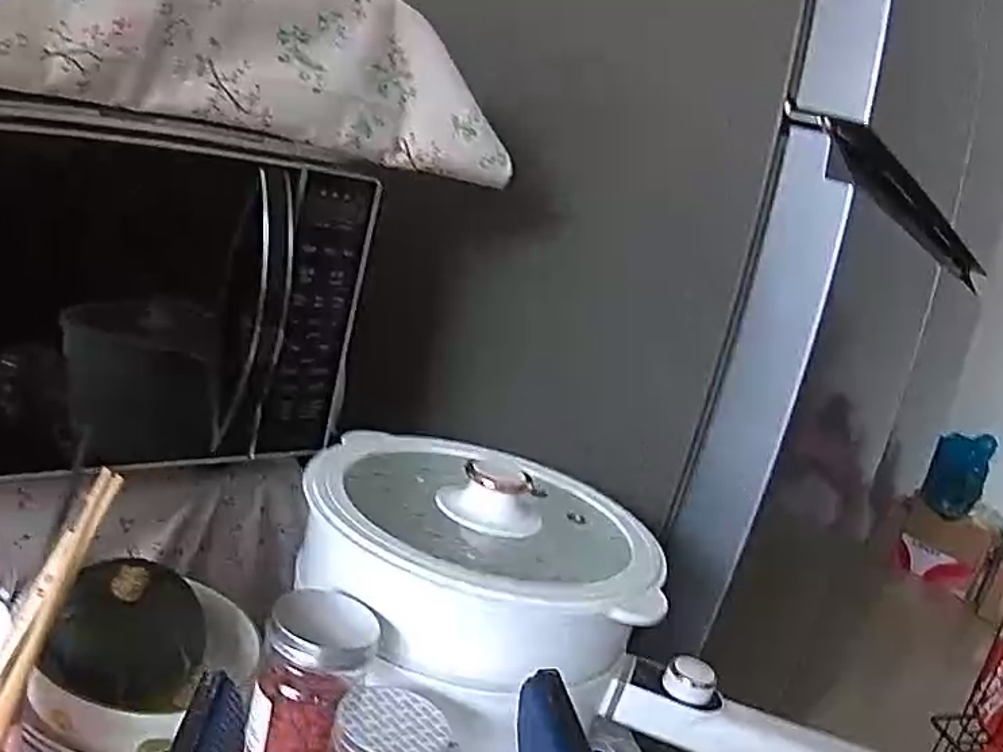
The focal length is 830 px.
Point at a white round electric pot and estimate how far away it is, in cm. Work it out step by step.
Position in the image: (497, 567)
Edges: (305, 488), (596, 711)
Size in the image = √((596 − 305)² + (711 − 488)²) = 367 px
Actual size ≈ 22.2 cm
Depth = focal length × actual size / size in the image = 830 × 22.2 / 367 = 50.2 cm
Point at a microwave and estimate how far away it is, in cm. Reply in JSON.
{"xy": [77, 281], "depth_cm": 52.0}
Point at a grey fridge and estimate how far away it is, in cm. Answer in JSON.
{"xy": [752, 92], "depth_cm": 57.0}
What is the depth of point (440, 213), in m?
0.834
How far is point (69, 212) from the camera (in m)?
0.495
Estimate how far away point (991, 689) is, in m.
0.515
